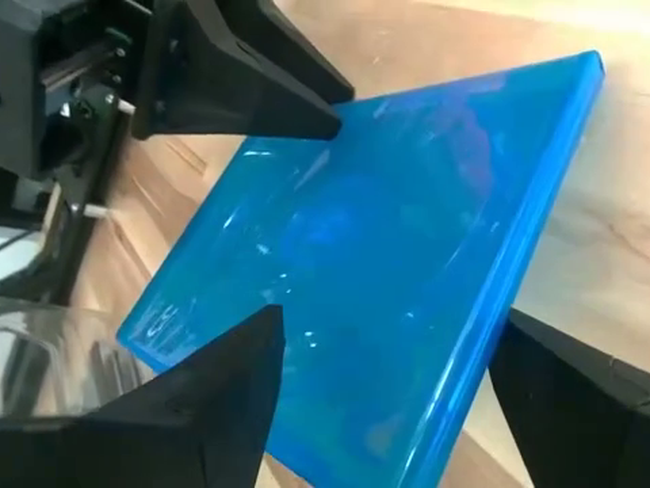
What's the distance to the point at [543, 100] from the camera position?
Roughly 4.8 inches.

How far is the point at [335, 424] to the point at [287, 141]?
Close to 5.6 inches.

Tell me if the point at [335, 424] is nearer to the camera than 6 inches.
Yes

Give the depth of the point at [251, 237] relative to the camera.
Looks like 7.3 inches.

How far away does the point at [287, 141] sit from the point where this was shot?
Roughly 8.4 inches.

I'm trying to figure out if the point at [308, 174] or the point at [312, 460] is closer to the camera. Which?
The point at [312, 460] is closer to the camera.

depth from camera for the point at [355, 262]
Around 5.4 inches.

Work out how far the point at [312, 460] is from the point at [543, 100].
About 4.5 inches, straight-line.

